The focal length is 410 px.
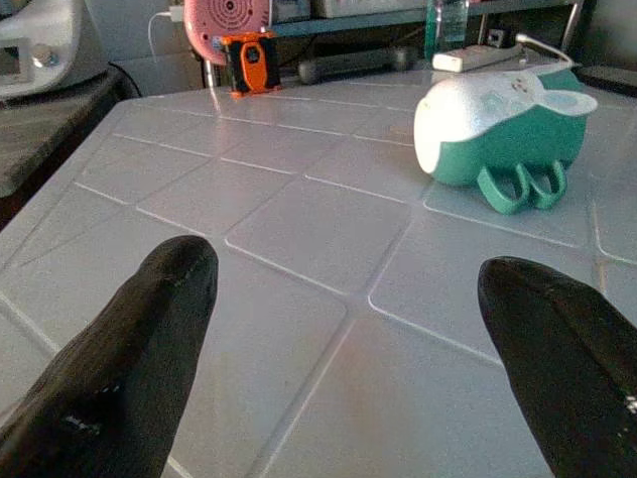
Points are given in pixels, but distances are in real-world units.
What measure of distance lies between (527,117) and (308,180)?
16.7 cm

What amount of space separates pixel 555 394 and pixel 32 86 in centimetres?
84.8

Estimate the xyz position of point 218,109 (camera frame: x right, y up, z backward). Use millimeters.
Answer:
(-139, 180, -567)

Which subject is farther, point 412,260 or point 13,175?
point 13,175

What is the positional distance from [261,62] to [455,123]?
0.419 m

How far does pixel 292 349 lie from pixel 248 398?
0.101ft

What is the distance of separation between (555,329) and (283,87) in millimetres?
637

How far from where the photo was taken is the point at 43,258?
0.890 feet

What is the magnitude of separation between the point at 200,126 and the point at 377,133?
0.223 metres

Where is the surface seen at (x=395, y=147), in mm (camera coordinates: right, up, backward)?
(73, 87, -390)

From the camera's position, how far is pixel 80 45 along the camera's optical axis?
720 millimetres

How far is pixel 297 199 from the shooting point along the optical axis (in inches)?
12.40

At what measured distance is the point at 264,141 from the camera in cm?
43.4

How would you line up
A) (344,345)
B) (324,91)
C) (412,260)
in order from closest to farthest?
1. (344,345)
2. (412,260)
3. (324,91)

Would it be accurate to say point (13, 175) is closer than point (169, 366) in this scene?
No

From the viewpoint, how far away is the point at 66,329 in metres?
0.212

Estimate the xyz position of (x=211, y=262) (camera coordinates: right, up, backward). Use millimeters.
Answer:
(-26, -6, -99)

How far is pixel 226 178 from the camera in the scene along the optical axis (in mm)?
359

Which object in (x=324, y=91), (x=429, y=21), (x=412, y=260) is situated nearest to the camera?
(x=412, y=260)

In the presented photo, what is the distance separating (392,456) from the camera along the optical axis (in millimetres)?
142

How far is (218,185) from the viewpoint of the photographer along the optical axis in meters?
0.348

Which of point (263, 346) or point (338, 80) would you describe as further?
point (338, 80)

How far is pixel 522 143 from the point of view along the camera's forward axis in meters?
0.269
